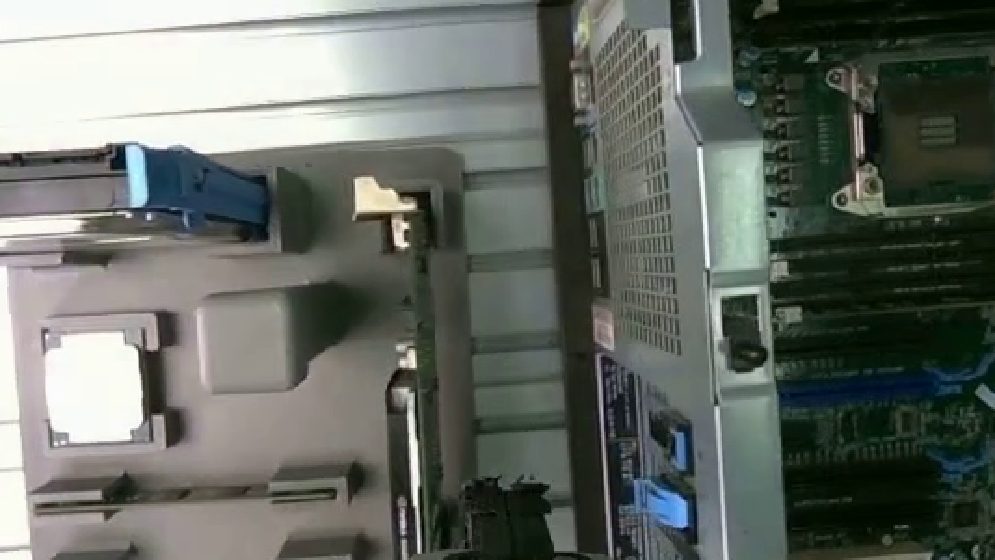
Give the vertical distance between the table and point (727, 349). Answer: It's 16.3cm up.
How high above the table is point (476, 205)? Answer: It's 0.0cm up.
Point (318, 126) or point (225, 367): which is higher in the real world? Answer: Point (225, 367) is higher.
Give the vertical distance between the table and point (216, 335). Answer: Its height is 14.5cm.
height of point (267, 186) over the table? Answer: It's 4.3cm up.
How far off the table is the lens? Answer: The camera is at 35.3cm.
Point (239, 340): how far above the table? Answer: Its height is 14.5cm.
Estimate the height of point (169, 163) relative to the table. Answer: Its height is 15.6cm.
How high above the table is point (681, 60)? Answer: Its height is 14.9cm.
